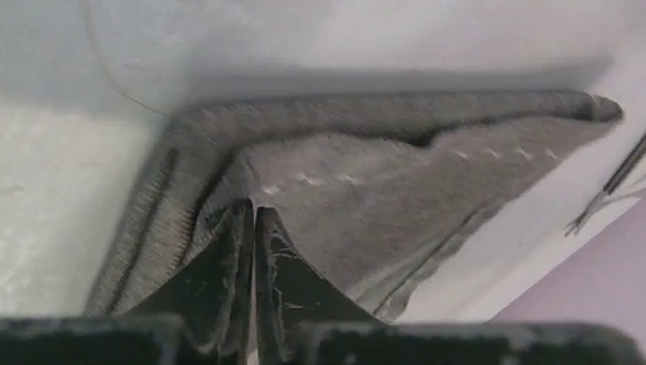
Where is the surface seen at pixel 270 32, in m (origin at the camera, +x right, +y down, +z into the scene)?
(-0.012, -0.034, 0.126)

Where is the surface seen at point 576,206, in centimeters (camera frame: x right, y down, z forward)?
(23.2, 2.1, 55.8)

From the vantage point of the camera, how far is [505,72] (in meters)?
0.222

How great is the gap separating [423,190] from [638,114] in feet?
0.844

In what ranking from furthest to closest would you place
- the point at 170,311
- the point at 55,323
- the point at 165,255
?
the point at 165,255, the point at 170,311, the point at 55,323

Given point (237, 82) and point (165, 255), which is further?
point (165, 255)

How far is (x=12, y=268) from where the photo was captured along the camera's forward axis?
0.452 ft

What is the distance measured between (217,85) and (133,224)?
1.83 inches

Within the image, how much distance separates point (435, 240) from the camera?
28.7cm

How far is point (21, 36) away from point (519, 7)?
152 mm

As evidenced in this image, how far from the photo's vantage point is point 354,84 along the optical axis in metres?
0.165

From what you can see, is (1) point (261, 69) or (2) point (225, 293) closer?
(2) point (225, 293)

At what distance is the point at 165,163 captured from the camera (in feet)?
0.450

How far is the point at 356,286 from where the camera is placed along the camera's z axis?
0.271 metres

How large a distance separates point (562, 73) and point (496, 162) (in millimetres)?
53

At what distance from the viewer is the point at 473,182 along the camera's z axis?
251mm

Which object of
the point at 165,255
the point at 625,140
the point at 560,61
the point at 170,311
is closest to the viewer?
the point at 170,311

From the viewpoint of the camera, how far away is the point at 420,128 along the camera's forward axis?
19.4cm

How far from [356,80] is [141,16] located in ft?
0.249

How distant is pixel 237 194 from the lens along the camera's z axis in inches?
6.07

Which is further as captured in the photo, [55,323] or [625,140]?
[625,140]

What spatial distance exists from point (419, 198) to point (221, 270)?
0.149 metres

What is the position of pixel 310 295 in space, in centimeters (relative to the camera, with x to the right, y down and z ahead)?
(-0.2, 1.7, 8.7)
